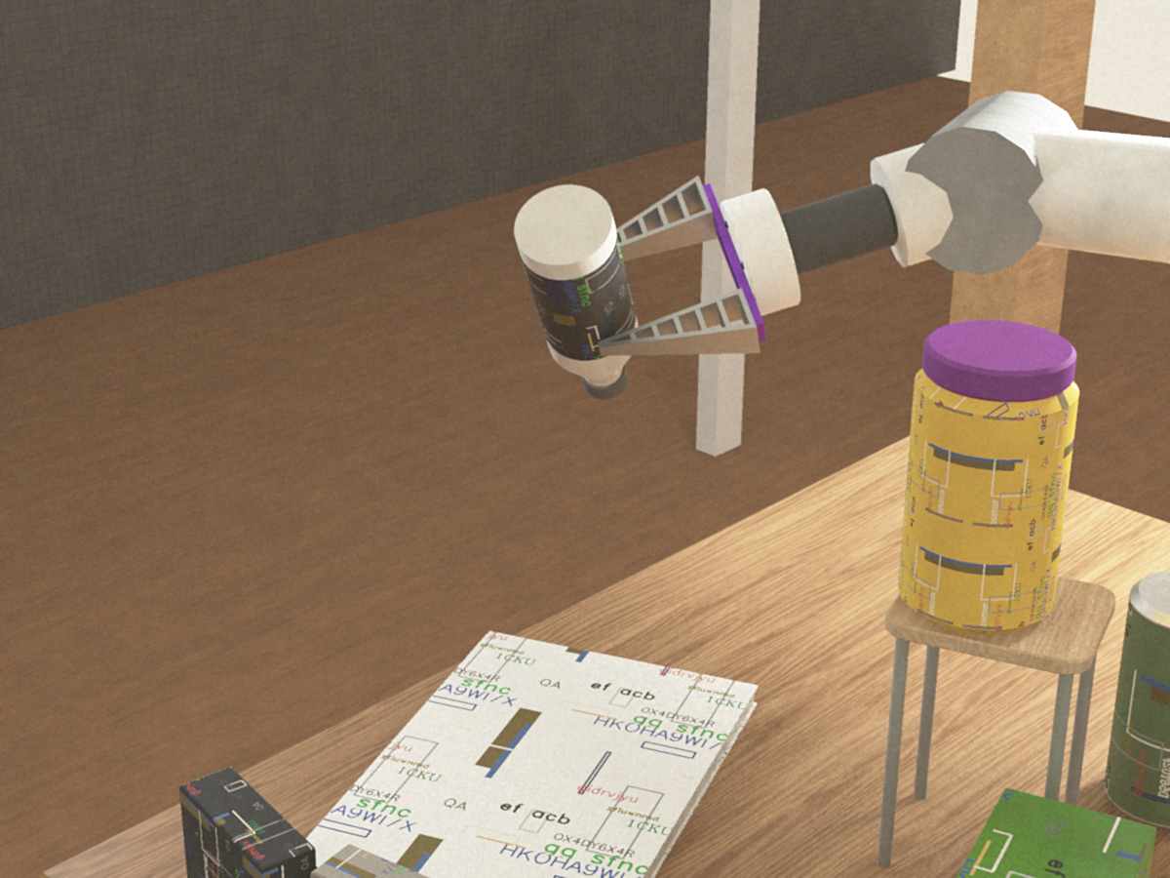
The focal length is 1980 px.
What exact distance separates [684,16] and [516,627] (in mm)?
2697

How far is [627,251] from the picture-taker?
127.1 cm

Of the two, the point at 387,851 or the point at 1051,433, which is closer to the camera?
the point at 1051,433

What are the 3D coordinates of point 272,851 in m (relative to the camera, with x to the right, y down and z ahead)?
(-0.139, 0.183, 0.879)

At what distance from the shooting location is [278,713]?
268.8 centimetres

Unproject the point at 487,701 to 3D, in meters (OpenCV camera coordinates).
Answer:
(-0.054, 0.147, 1.108)

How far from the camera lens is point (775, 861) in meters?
0.994

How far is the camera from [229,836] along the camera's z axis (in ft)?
2.919

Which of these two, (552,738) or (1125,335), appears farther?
(1125,335)

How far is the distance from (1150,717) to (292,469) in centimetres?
253.7

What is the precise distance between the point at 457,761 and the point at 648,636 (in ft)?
0.624

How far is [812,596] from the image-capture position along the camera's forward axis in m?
1.250

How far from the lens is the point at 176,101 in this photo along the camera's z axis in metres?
4.155

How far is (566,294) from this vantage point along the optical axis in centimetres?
119.2

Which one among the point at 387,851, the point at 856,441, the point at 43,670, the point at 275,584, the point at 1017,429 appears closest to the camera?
the point at 1017,429

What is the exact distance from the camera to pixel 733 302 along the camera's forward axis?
1232mm

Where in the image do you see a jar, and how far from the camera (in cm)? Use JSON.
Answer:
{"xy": [988, 476], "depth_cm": 88.2}

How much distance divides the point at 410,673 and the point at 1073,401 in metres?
1.987
